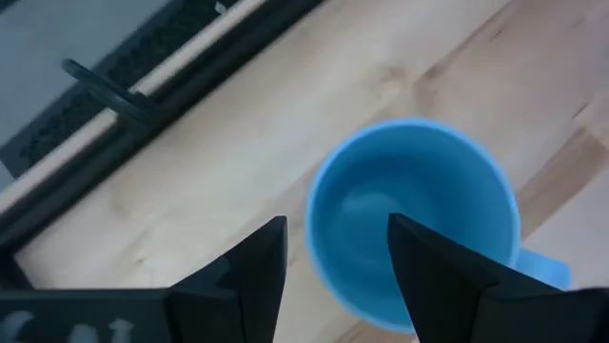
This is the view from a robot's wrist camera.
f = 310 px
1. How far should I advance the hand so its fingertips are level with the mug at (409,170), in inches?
3.4 inches.
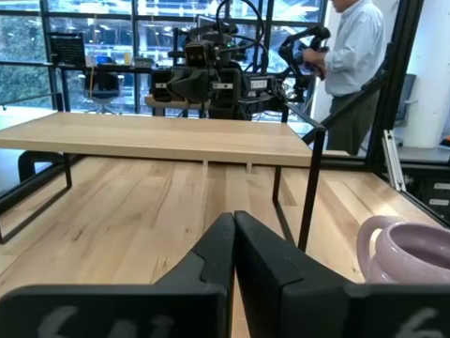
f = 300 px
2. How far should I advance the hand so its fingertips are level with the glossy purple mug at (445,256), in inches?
5.4 inches.
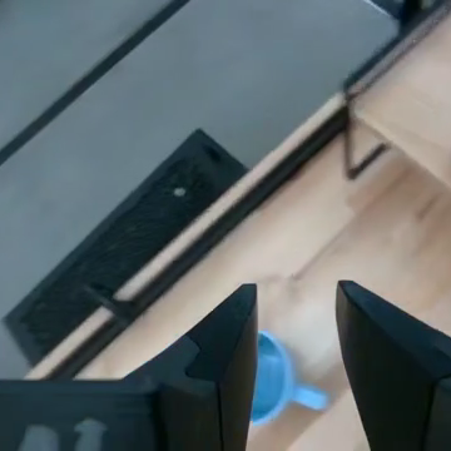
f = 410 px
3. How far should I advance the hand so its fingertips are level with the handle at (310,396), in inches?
7.7 inches.
